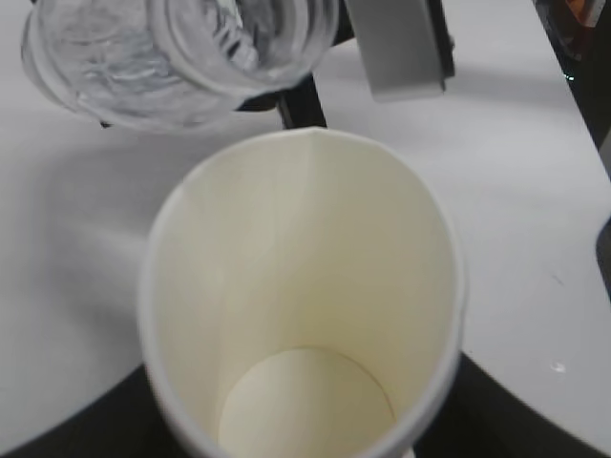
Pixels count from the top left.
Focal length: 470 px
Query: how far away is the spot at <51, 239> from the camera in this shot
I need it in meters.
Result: 0.235 m
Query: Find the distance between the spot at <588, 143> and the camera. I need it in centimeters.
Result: 31.6 cm
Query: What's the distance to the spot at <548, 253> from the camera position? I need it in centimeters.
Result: 24.0 cm
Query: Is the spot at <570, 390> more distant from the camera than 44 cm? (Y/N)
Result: N
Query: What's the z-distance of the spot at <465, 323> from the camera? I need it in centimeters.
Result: 20.7 cm
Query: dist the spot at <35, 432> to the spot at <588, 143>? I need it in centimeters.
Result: 34.4 cm
